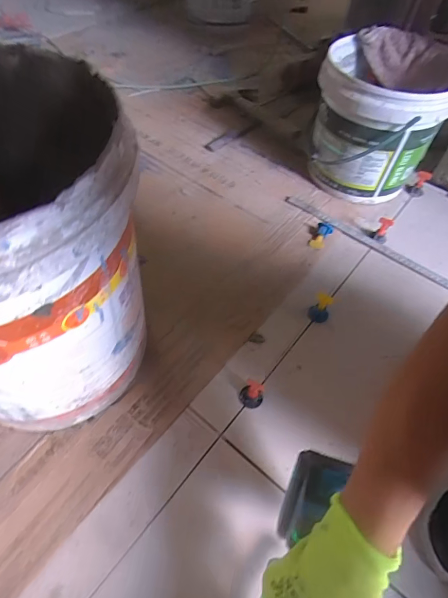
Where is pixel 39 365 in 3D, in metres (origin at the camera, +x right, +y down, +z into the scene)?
(-0.180, 0.064, 0.375)

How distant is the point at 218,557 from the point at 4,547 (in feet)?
0.787

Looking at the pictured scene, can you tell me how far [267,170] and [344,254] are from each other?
0.871 feet

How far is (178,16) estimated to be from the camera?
1105mm

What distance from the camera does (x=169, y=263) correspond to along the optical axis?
69.7 cm

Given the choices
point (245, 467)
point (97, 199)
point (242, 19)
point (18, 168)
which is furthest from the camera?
point (242, 19)

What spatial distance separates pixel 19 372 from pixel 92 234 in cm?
17.5

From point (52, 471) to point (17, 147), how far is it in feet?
1.289

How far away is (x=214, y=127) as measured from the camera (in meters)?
0.928

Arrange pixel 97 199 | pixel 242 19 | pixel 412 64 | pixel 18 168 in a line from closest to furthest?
pixel 97 199
pixel 18 168
pixel 412 64
pixel 242 19

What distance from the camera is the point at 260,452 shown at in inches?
20.54

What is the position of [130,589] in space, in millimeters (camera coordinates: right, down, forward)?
(-103, 317, 439)

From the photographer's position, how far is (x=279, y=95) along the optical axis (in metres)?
1.005

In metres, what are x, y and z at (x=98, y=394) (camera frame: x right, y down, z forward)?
(-0.160, 0.121, 0.494)

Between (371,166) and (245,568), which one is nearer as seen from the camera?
(245,568)

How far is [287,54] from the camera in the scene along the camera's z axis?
1093mm

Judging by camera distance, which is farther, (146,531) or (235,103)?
(235,103)

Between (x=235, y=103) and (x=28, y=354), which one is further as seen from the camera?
(x=235, y=103)

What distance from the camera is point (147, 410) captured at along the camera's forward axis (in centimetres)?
54.0

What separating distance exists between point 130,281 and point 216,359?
0.748ft

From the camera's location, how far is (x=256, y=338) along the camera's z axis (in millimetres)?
616

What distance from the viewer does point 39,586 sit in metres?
0.430

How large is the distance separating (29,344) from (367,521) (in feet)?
1.026
